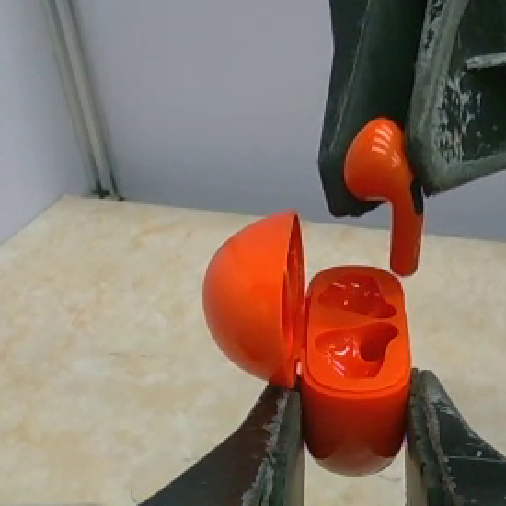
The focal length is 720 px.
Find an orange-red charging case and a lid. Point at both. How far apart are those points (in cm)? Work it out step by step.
Orange-red charging case: at (335, 337), depth ~ 13.6 cm
Lid: at (254, 286), depth ~ 12.4 cm
Offset in the image plane ~ 1.7 cm
Depth offset = 13.6 - 12.4 = 1.2 cm
Distance = sqrt(offset in the image plane**2 + depth offset**2) = sqrt(1.7**2 + 1.2**2) = 2.1 cm
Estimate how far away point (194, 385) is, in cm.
62.0
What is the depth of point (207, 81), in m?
0.866
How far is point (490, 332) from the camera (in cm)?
66.6
